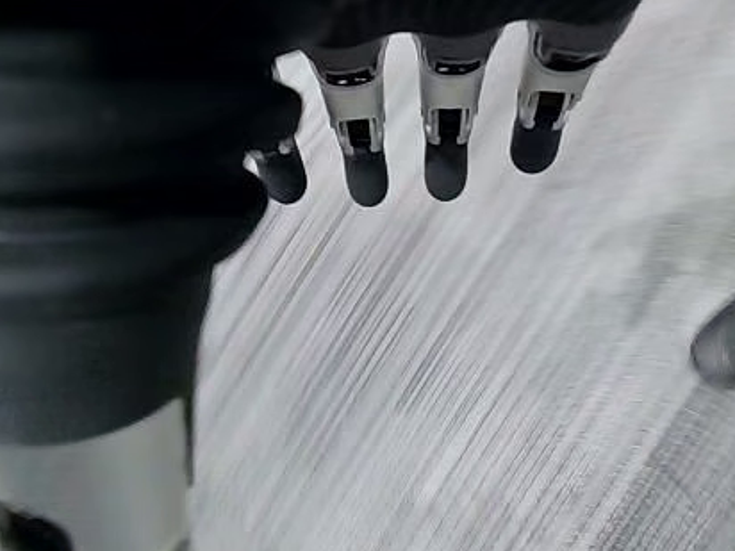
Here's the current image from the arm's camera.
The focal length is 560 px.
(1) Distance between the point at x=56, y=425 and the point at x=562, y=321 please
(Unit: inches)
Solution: approximately 20.3 inches
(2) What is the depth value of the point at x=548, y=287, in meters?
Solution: approximately 0.542 meters
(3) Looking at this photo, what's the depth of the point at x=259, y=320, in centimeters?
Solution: approximately 65.1 centimeters
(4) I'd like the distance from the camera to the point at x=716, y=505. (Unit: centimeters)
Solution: approximately 45.3 centimeters
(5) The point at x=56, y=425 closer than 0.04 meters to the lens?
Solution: no
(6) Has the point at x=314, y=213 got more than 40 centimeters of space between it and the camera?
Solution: yes
